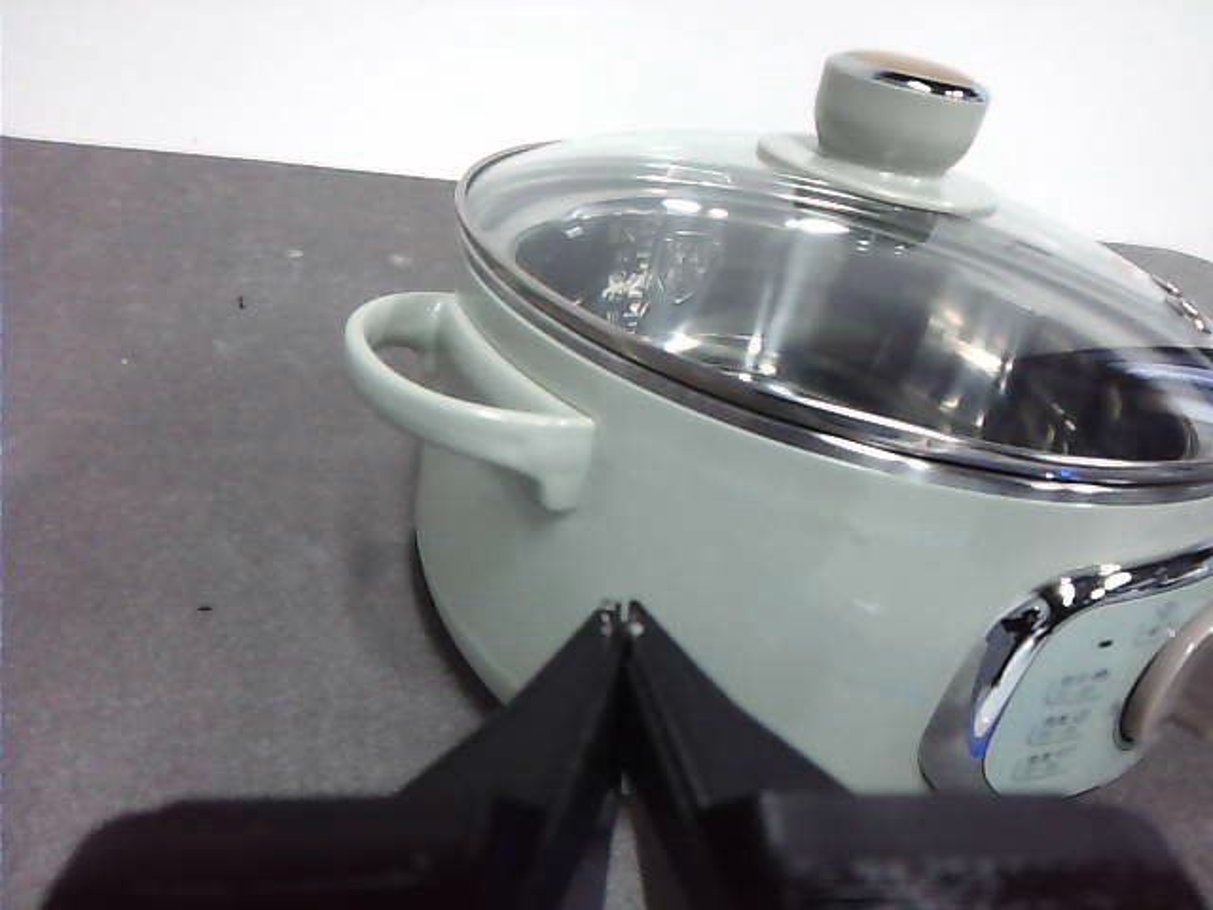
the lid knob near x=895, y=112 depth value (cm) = 23.4
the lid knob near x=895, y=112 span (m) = 0.045
